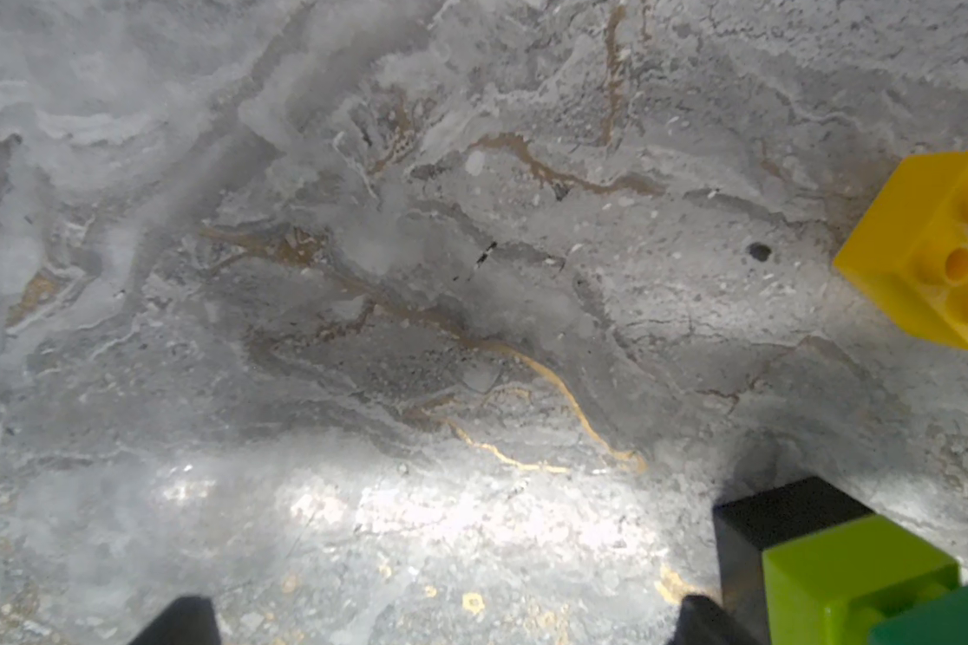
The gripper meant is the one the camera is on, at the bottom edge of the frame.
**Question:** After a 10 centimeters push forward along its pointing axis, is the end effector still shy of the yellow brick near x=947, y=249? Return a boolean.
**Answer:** false

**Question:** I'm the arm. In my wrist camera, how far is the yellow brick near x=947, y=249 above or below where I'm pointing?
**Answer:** It's 4.1 centimeters up.

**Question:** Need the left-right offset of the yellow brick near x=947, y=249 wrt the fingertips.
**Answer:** Probably 11.0 centimeters to the right.

